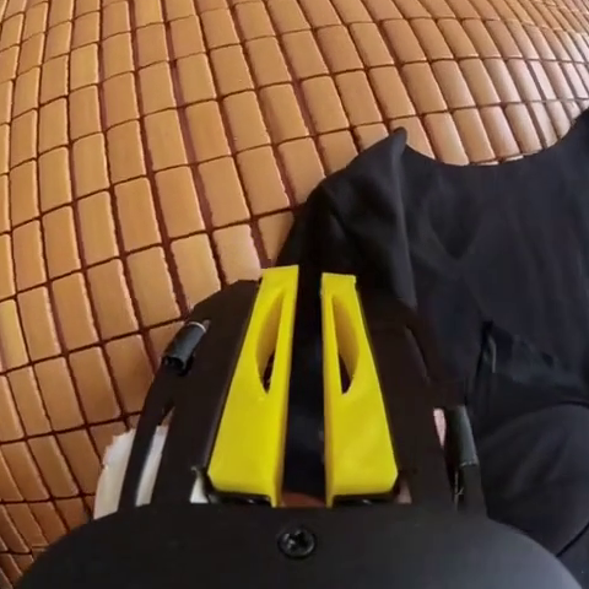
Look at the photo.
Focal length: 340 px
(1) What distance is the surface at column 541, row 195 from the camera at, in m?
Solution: Somewhere near 0.179m.
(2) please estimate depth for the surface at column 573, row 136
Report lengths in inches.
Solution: The depth is 7.3in.
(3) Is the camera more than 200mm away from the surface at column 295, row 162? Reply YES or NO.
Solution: NO
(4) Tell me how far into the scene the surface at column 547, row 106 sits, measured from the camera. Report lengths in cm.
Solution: About 18.6cm from the camera.
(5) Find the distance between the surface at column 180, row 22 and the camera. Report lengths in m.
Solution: Its depth is about 0.169m.
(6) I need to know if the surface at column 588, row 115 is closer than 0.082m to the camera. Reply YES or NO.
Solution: NO
